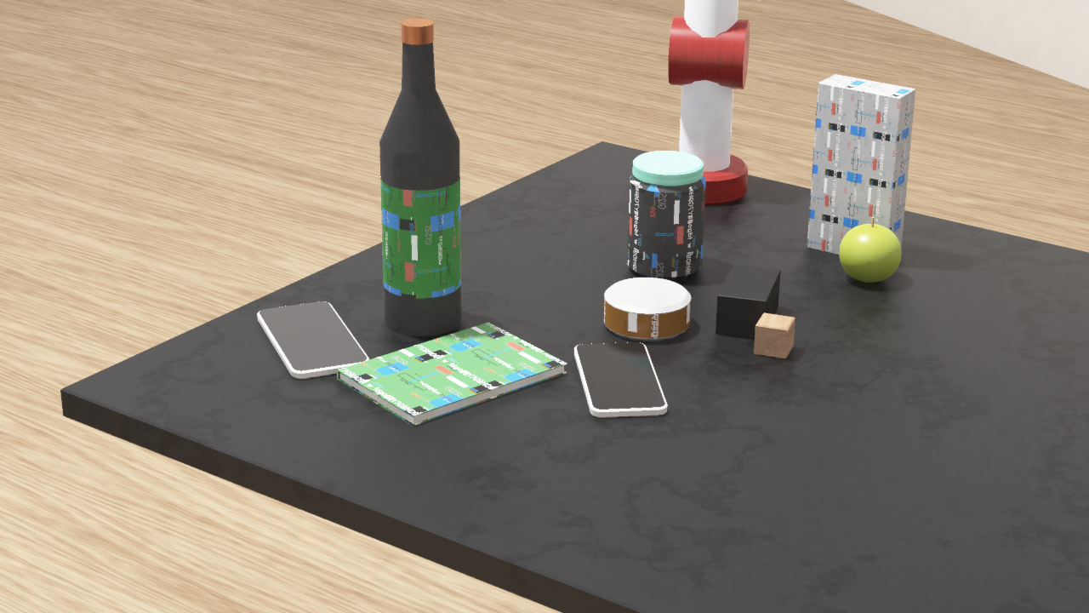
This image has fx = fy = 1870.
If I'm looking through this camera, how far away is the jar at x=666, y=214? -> approx. 6.3 feet
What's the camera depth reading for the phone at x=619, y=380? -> approx. 5.6 feet
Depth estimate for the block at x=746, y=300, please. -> approx. 5.9 feet
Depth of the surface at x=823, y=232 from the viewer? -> approx. 6.6 feet
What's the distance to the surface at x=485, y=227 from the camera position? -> approx. 6.8 feet
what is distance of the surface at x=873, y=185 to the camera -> approx. 6.4 feet
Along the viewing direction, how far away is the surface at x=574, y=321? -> approx. 6.1 feet
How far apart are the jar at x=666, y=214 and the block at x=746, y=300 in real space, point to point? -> approx. 0.5 feet
